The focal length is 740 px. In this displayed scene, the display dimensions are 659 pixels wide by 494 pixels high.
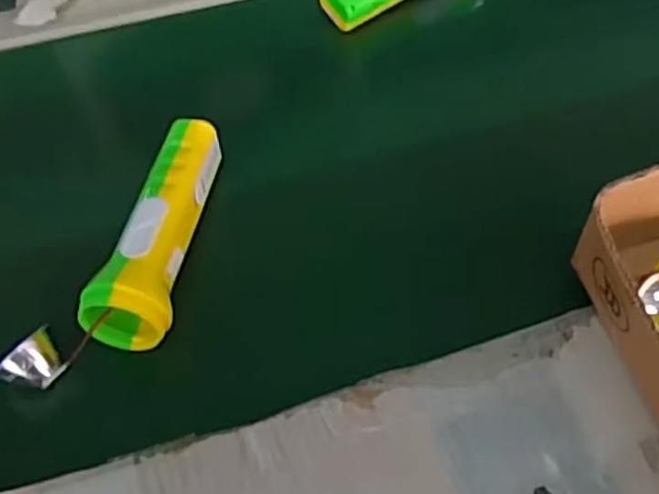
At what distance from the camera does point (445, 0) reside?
0.678 metres

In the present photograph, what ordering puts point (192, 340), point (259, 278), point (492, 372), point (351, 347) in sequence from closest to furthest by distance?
point (492, 372) < point (192, 340) < point (259, 278) < point (351, 347)

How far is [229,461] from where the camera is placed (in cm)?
40.0

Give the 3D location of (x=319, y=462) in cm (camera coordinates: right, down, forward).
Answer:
(-0.5, 11.5, 39.6)

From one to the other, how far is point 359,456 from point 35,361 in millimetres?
193

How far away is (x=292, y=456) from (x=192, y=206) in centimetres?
18.0

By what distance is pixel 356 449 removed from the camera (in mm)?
399

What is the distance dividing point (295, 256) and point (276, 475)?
0.300 metres

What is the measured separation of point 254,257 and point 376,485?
0.280 metres

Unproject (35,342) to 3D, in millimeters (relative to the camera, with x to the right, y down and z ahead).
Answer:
(-166, 55, 433)

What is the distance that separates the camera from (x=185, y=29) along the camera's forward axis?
861mm

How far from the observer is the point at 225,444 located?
1.338 ft

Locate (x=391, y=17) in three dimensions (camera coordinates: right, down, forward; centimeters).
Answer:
(5.7, -20.7, 65.9)

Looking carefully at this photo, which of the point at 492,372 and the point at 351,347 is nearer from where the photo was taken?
the point at 492,372

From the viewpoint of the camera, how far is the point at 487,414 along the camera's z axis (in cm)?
40.7

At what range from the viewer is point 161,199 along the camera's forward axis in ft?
1.546

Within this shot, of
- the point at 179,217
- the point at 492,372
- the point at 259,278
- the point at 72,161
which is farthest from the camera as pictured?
the point at 72,161

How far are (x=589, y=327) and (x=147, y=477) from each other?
0.882ft

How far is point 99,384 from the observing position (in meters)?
0.473

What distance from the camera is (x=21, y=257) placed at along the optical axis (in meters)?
0.673

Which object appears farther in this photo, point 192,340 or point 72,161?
point 72,161

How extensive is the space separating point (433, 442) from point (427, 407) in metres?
0.021
